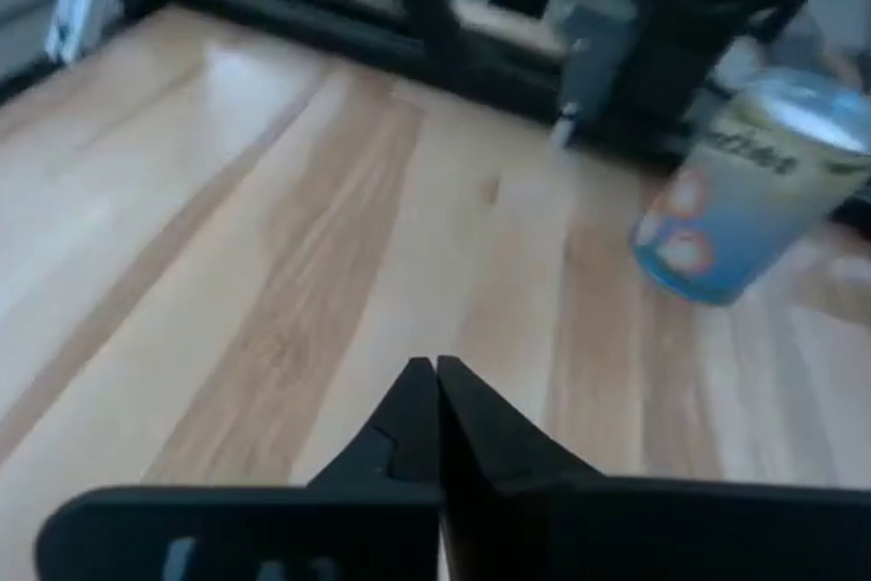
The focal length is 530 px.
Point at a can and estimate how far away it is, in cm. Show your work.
Location: (786, 152)
Edge pixels: (706, 127), (801, 233)
Size in the image = √((801 - 706)² + (233 - 127)²) = 142 px
True size ≈ 6.4 cm
Distance from the camera = focal length × true size / size in the image = 530 × 6.4 / 142 = 23.9 cm
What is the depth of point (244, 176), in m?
0.264
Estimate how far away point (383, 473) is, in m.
0.061
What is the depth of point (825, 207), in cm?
22.8
